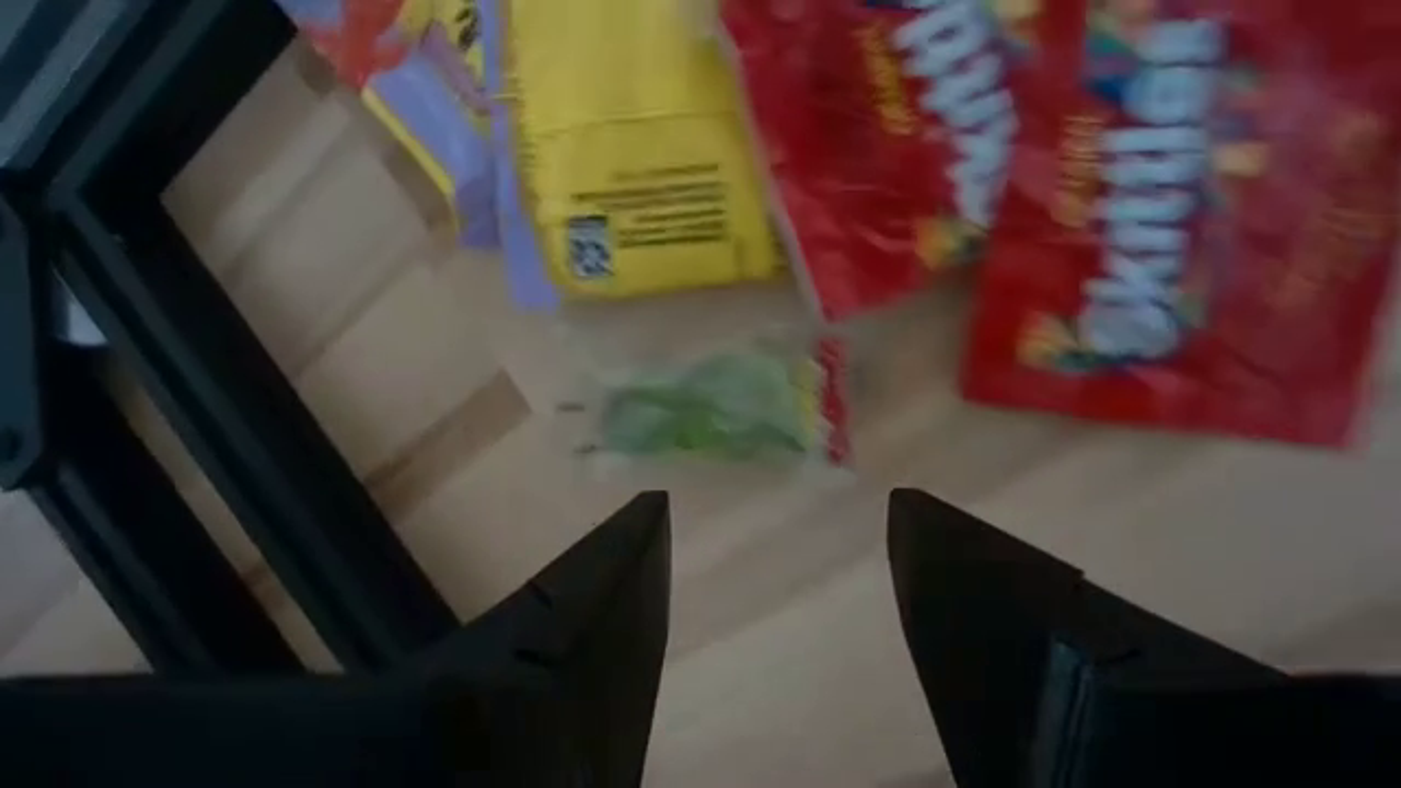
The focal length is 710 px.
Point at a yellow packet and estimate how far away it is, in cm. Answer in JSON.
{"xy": [640, 176], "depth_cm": 14.1}
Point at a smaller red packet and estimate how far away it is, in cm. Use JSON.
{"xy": [872, 75], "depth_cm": 12.5}
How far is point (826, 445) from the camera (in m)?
0.155
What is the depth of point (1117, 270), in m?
0.126
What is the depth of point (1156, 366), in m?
0.131
